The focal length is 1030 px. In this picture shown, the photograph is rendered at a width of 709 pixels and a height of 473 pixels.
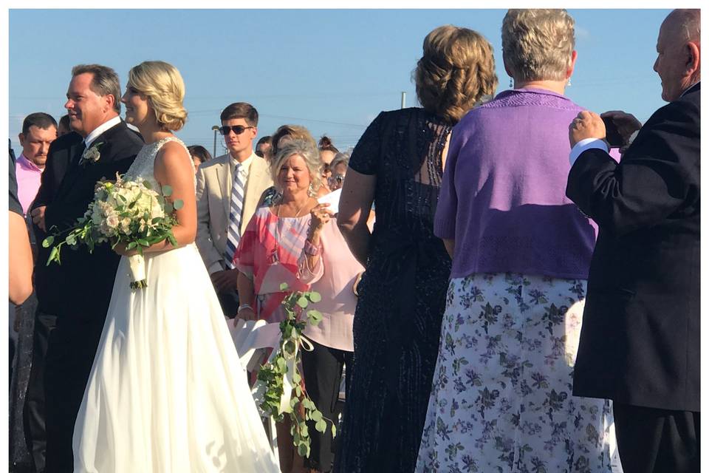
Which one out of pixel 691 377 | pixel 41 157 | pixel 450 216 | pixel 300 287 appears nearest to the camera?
pixel 691 377

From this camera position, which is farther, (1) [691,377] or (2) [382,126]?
(2) [382,126]

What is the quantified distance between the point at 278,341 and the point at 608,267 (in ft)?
10.4

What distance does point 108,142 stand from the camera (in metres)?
5.95

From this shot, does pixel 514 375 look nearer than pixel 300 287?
Yes

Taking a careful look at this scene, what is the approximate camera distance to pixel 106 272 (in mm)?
5676

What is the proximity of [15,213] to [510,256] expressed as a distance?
1786mm

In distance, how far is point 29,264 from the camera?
3.60 meters

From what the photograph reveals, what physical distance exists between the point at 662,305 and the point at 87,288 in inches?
133

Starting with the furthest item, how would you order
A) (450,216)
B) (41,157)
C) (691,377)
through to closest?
(41,157), (450,216), (691,377)

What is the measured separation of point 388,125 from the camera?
4.48 metres

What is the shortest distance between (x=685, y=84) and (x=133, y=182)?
2854 mm

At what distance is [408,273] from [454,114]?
71 centimetres

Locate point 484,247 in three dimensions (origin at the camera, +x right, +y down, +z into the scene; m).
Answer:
(0.48, 0.04, 3.85)

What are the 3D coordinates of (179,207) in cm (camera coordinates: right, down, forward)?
(-89, -15, 527)

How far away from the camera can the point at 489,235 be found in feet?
12.6

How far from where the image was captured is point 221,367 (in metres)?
5.34

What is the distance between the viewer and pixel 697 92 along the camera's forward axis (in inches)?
130

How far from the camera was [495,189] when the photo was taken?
3.85 meters

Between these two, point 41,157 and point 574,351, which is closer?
point 574,351

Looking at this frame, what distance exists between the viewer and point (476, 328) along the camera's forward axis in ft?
12.7

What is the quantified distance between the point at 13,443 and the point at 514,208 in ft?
14.7

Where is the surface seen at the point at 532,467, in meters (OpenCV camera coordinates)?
(0.66, 0.86, 3.83)
